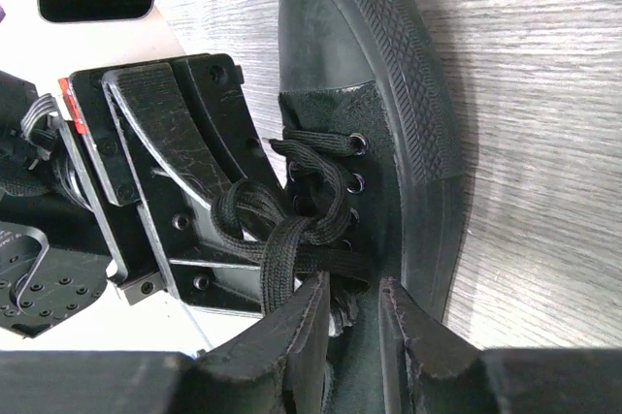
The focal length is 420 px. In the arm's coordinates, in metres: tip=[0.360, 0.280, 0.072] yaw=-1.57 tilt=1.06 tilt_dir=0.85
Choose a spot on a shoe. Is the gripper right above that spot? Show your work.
Shoe: at (363, 87)
Where the gripper would land: (425, 262)
Gap right in the image ≈ -0.012 m
Gap up in the image ≈ 0.067 m
Image right, in the arm's axes = (cos(yaw), sin(yaw)) = (cos(-1.57), sin(-1.57)) = (0.001, -1.000)
Image up, in the arm's axes = (-sin(yaw), cos(yaw)) = (1.000, 0.001)
Move = gap right × image right + gap up × image up = -0.012 × (0.001, -1.000) + 0.067 × (1.000, 0.001) = (0.067, 0.012) m
Target = tip + move = (0.360, 0.280) + (0.067, 0.012) = (0.427, 0.292) m
Length of the move = √(0.067² + 0.012²) = 0.068 m
Lined up (within 0.02 m)? 0.068 ≥ 0.02, so no
